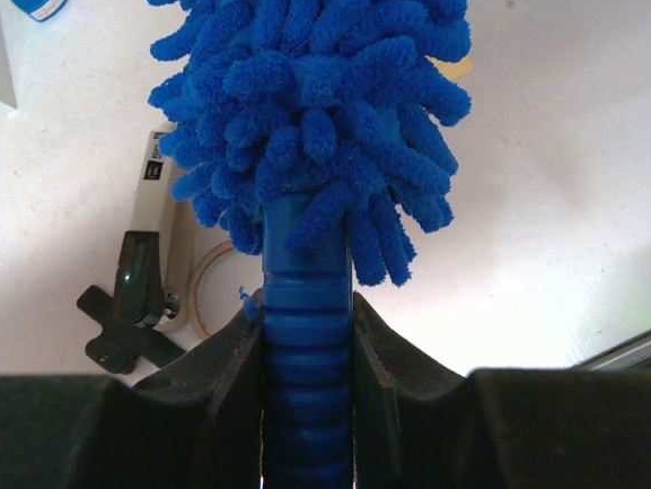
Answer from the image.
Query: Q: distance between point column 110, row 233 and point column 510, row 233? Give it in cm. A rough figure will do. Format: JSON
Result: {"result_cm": 31}
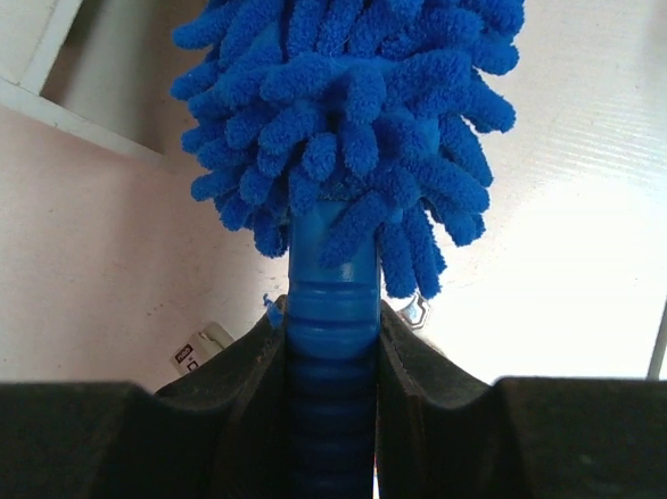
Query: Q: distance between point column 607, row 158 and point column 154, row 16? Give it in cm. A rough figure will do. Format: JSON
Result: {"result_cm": 32}
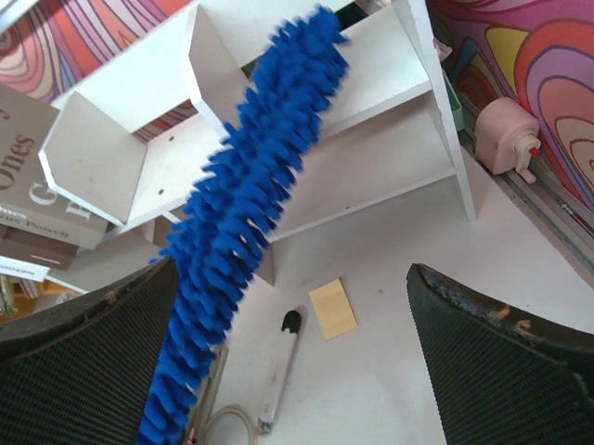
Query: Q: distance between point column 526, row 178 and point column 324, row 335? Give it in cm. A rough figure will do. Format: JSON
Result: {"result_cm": 34}
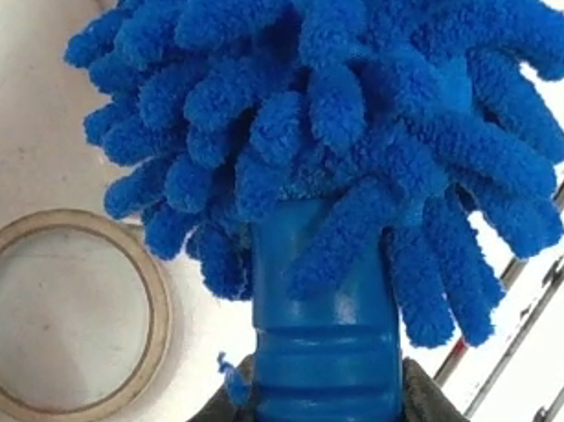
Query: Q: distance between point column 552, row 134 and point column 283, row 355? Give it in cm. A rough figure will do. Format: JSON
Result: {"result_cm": 6}
